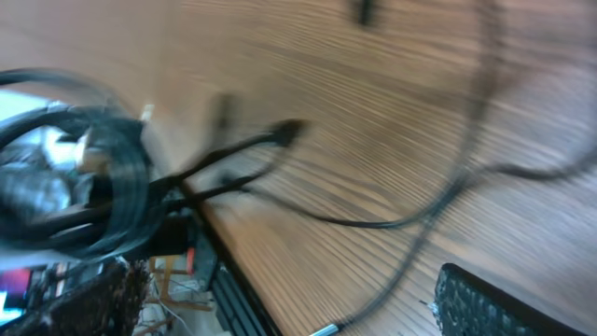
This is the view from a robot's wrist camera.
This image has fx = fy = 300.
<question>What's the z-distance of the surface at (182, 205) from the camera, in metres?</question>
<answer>0.529</answer>
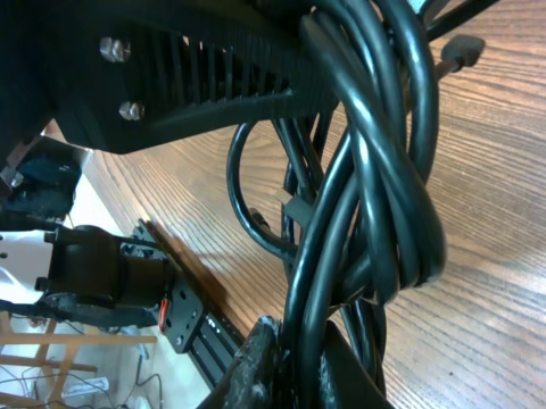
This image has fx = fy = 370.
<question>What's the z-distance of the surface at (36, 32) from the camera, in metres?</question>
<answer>0.087</answer>
